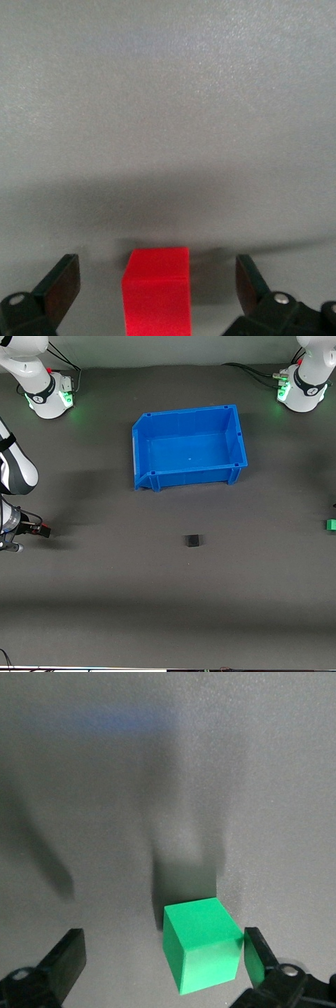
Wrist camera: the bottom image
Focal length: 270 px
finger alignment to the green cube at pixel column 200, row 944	right 20mm, then up 13mm
